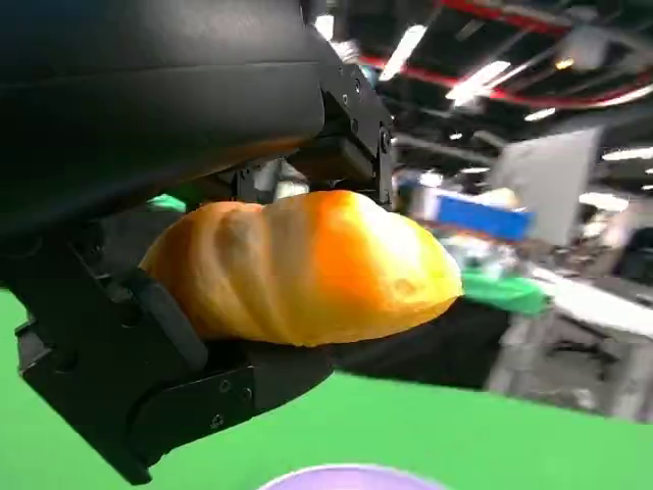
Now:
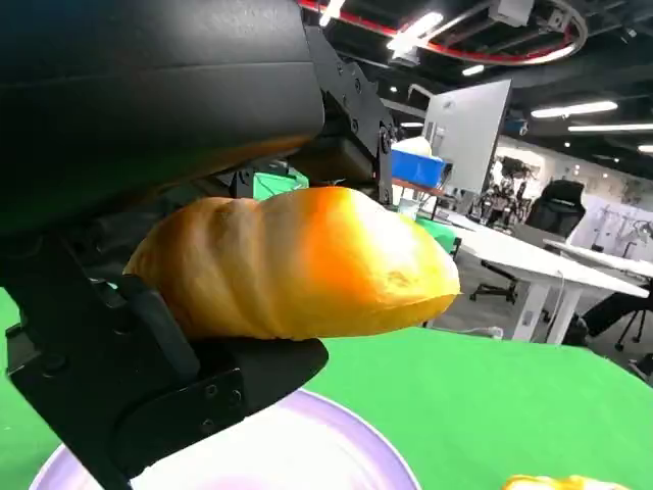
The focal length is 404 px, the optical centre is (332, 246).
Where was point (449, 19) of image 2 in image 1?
[514, 67]
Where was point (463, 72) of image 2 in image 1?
[529, 117]
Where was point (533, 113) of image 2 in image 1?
[604, 156]
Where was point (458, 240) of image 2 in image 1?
[550, 298]
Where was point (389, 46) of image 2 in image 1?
[450, 95]
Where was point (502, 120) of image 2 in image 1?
[585, 168]
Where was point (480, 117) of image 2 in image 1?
[561, 166]
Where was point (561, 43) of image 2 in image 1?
[638, 84]
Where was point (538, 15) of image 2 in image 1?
[615, 58]
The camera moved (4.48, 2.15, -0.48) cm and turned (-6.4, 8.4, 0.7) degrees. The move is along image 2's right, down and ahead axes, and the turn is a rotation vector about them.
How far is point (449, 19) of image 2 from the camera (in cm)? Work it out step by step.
Same point in image 1: (514, 67)
Lens distortion: small
Corrected for the turn = (514, 67) rotated by (6.4, -8.4, -0.7) degrees = (452, 20)
Disparity in x = 452 - 449 = 3 px, too small to triangulate
Estimated depth ≈ 486.7 cm
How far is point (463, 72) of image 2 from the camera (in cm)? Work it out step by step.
Same point in image 1: (529, 117)
Lens distortion: small
Corrected for the turn = (529, 117) rotated by (6.4, -8.4, -0.7) degrees = (465, 72)
Disparity in x = 465 - 463 = 2 px, too small to triangulate
Estimated depth ≈ 584.8 cm
